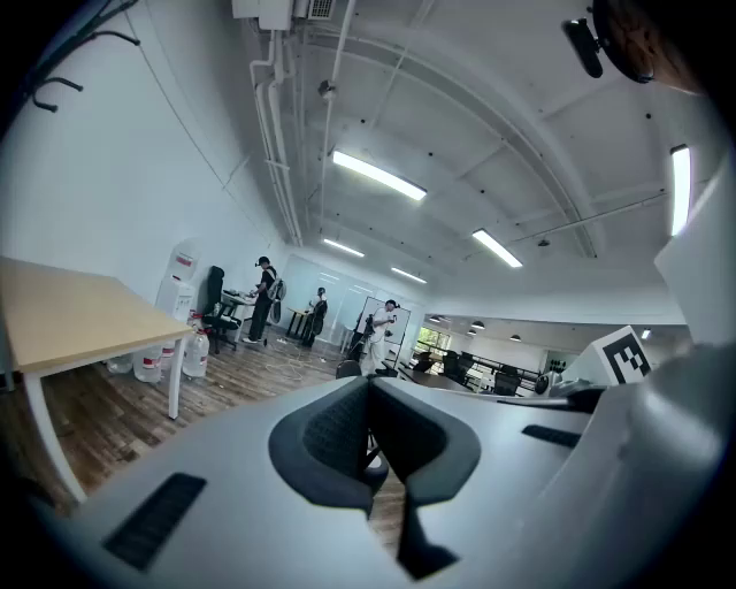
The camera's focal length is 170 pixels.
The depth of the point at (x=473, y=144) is 1.91 m.
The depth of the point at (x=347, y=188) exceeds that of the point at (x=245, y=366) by 1.57 m.
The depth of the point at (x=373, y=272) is 5.45 m.
